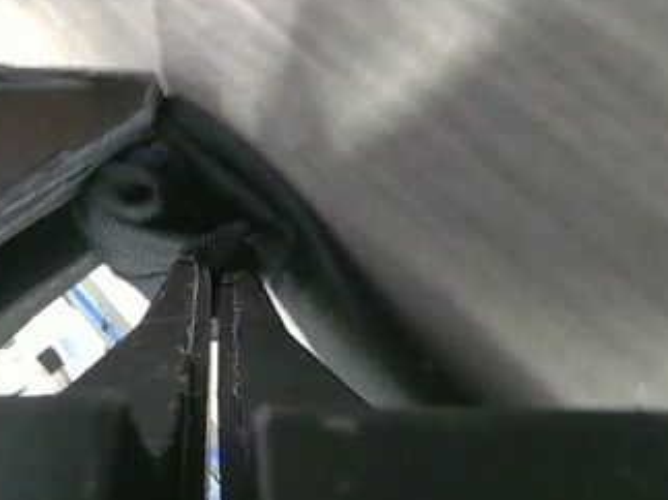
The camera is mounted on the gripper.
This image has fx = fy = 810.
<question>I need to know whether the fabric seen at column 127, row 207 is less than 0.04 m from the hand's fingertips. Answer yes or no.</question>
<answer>Yes.</answer>
